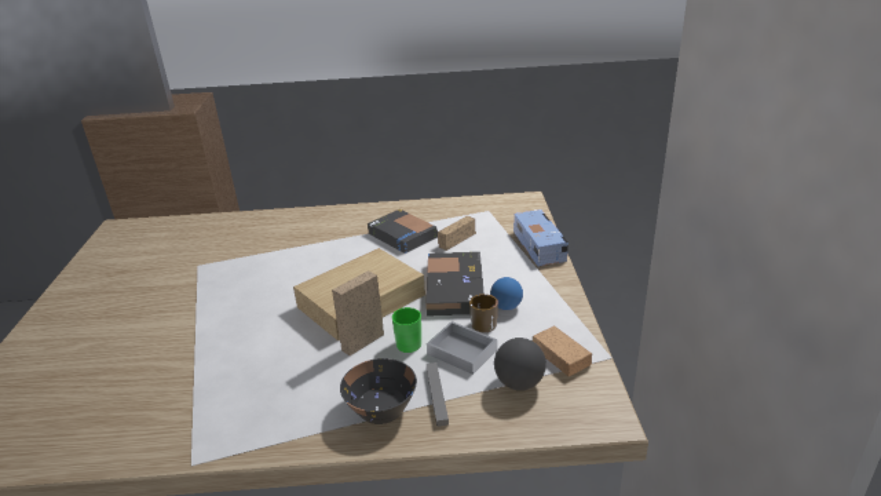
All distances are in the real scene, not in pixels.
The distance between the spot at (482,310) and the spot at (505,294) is 1.9 inches.
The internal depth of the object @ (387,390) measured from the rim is 1.1 inches.
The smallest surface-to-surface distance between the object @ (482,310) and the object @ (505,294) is 0.4 inches.
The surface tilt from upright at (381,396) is 90°.
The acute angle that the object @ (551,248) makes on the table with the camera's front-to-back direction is 11°.
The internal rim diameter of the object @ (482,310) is 1.2 inches.
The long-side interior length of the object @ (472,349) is 2.4 inches.
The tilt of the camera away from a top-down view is 60°.
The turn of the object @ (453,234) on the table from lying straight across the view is 46°.
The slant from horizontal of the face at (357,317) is 90°.
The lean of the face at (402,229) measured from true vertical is 90°.
